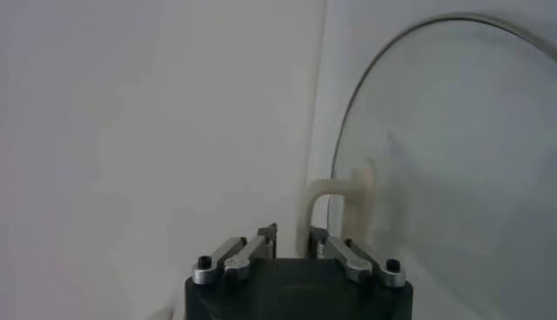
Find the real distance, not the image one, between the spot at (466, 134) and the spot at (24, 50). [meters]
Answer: 0.563
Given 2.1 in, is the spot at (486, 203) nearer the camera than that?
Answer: No
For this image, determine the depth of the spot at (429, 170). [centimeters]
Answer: 17.4
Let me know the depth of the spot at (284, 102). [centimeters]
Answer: 47.3
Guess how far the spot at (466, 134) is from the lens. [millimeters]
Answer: 147
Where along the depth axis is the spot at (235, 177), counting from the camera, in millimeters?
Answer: 500
